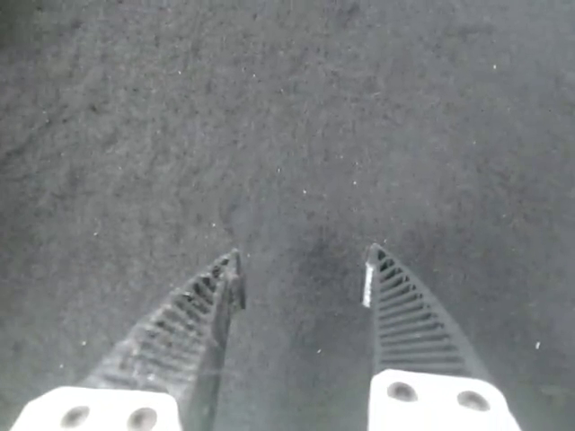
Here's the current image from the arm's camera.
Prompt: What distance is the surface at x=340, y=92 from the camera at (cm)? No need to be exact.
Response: 18 centimetres or so.

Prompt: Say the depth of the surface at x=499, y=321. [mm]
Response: I'd say 159 millimetres.

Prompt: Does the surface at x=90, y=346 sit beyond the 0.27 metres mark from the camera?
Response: No

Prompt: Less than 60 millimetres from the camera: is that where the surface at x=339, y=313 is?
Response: No

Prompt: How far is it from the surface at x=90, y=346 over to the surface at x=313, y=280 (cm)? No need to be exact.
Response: approx 9 centimetres

